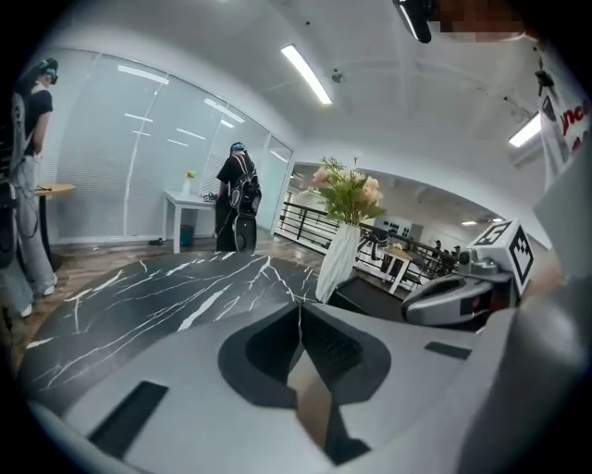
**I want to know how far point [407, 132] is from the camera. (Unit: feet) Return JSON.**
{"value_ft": 6.9}

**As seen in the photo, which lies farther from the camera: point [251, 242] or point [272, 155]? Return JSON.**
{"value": "point [272, 155]"}

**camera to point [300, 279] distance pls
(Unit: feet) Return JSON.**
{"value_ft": 1.4}

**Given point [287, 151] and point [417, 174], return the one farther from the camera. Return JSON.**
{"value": "point [287, 151]"}

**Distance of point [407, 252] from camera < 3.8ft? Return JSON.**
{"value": false}

